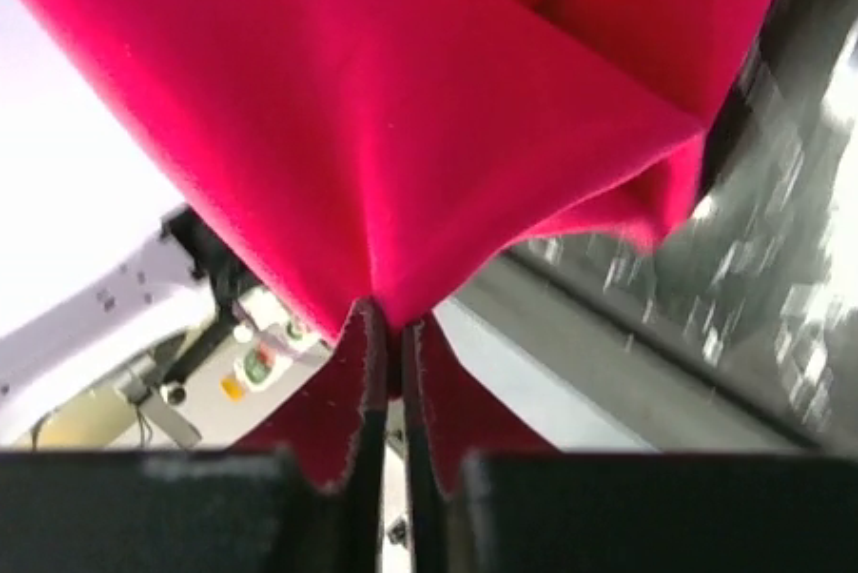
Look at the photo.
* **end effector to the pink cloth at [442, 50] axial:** 0.071 m
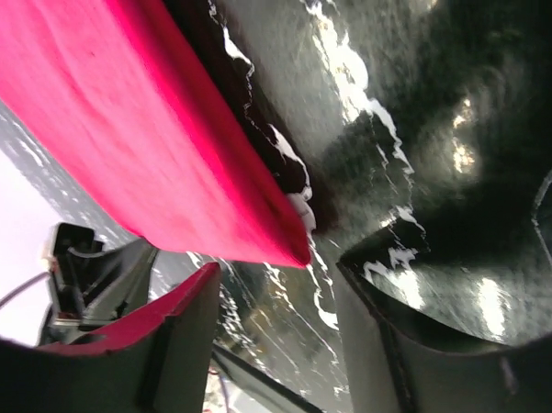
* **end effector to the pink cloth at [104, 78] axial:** 0.051 m
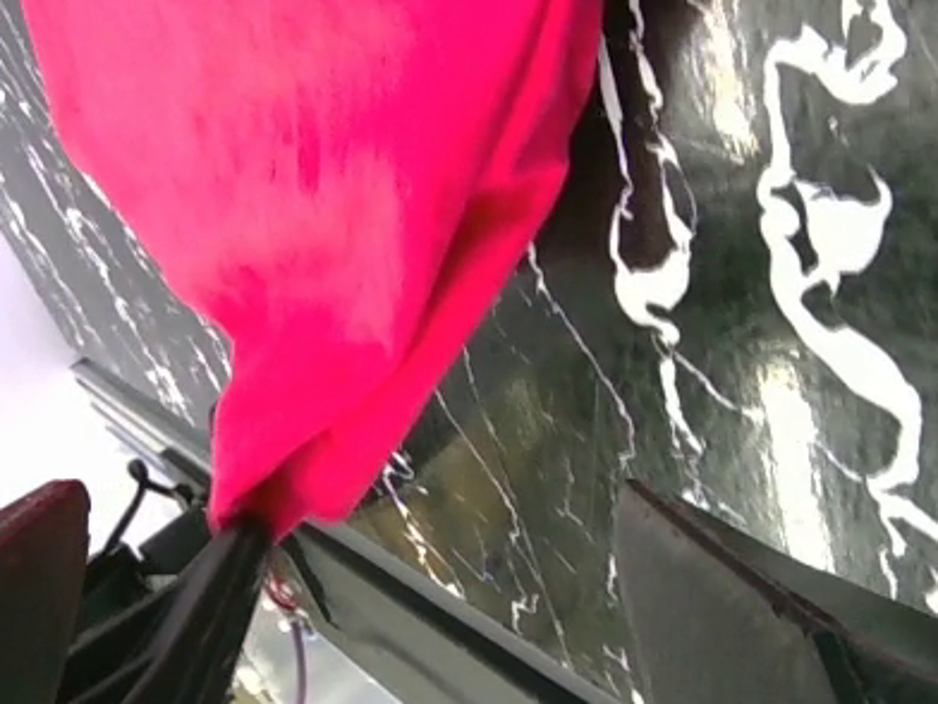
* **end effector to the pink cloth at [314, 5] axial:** 0.093 m
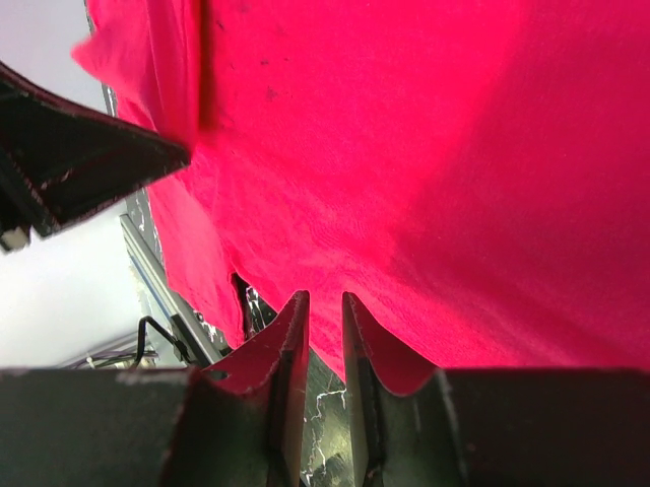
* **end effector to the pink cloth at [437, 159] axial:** 0.022 m
